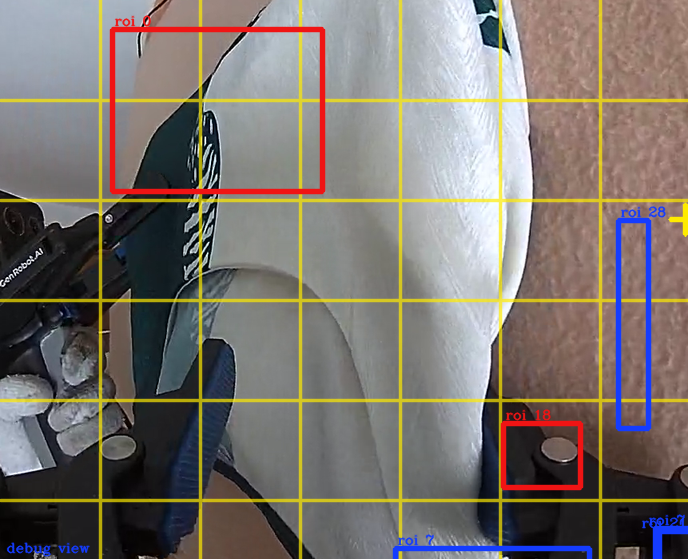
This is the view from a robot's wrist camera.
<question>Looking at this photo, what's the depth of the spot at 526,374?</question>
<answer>12.9 cm.</answer>
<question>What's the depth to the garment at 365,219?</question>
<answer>12.5 cm.</answer>
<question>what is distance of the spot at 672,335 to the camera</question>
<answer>9.8 cm.</answer>
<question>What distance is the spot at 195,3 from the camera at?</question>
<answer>36.9 cm.</answer>
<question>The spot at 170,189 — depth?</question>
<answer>27.1 cm.</answer>
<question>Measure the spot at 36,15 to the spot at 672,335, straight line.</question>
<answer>80.5 cm.</answer>
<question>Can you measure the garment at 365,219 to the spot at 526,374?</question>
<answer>6.2 cm.</answer>
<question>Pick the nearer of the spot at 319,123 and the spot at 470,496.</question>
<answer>The spot at 470,496.</answer>
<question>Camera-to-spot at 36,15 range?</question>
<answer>54.9 cm.</answer>
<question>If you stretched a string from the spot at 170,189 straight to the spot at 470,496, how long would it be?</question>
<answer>23.9 cm.</answer>
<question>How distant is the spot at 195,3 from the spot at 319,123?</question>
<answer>31.5 cm.</answer>
